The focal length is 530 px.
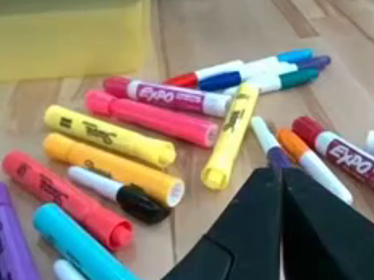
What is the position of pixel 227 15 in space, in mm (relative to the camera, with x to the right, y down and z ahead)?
(49, -149, 620)

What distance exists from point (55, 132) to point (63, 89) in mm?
73

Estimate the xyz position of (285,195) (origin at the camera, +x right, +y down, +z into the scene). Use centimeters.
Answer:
(1.8, 1.0, 9.2)

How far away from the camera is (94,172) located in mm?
370

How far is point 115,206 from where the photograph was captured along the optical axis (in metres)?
0.34

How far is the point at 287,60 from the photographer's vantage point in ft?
1.56

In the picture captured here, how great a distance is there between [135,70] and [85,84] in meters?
0.05

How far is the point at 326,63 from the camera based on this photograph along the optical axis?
0.47 meters

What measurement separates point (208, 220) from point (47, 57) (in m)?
0.26

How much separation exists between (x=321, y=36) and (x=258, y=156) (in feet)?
0.74

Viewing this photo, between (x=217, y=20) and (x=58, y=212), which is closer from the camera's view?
(x=58, y=212)

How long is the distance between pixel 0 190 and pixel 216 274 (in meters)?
0.30

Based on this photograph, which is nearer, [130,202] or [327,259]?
[327,259]

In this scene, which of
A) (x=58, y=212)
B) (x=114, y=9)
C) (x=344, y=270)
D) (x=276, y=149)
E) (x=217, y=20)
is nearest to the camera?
(x=344, y=270)

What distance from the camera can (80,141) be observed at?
0.41 meters

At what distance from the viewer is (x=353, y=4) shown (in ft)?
2.02

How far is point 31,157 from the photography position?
1.319ft

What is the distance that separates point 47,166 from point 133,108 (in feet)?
0.26

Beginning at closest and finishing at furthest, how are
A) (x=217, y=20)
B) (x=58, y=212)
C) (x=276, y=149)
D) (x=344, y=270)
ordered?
(x=344, y=270) → (x=58, y=212) → (x=276, y=149) → (x=217, y=20)

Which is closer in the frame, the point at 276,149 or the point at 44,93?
the point at 276,149

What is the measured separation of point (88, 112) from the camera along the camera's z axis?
1.480ft

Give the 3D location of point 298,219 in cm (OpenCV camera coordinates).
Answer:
(1.8, 1.3, 8.6)

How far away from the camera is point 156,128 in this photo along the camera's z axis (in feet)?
1.34
